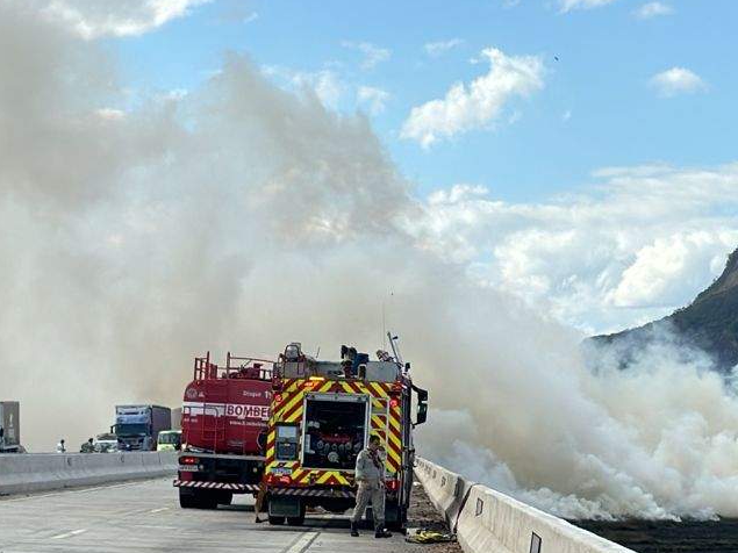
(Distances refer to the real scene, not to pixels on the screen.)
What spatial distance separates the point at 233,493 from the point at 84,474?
1985 cm

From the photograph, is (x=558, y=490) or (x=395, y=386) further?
(x=558, y=490)

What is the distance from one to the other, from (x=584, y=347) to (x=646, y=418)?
417 cm

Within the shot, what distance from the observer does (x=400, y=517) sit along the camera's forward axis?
99.0 ft

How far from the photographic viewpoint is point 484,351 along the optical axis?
72.0 meters

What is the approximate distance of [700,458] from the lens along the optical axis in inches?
2940

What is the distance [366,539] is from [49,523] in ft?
18.2

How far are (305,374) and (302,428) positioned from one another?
4.77 meters

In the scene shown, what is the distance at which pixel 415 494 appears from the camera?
154 ft

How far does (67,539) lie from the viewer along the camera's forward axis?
25.8 m

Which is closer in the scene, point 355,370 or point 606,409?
point 355,370

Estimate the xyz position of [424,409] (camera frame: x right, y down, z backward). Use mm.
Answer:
(963, 2295, -30932)

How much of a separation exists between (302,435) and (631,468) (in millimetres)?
41285

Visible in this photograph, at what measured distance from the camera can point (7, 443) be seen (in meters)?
77.1

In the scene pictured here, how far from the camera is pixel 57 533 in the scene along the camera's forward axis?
27162mm

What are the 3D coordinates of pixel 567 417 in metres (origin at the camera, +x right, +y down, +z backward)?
(7.84, 5.58, -70.53)

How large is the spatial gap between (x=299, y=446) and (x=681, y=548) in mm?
17735

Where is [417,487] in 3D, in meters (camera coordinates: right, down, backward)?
(1.39, 5.99, -50.87)

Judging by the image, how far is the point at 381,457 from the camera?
30.0m

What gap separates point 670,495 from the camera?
70444 millimetres
